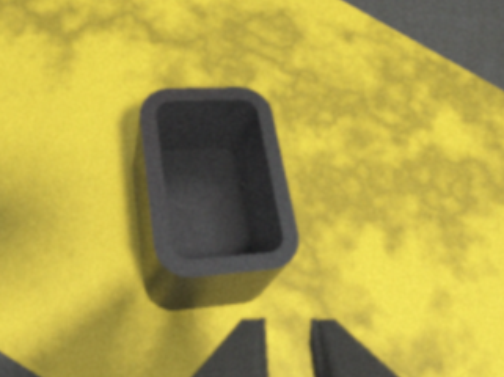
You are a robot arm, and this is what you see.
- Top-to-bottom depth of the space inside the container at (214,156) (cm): 4.0 cm
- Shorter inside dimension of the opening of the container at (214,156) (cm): 3.9 cm
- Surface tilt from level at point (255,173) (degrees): 90°
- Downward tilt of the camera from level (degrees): 62°
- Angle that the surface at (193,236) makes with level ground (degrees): 0°
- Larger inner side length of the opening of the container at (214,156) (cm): 6.1 cm
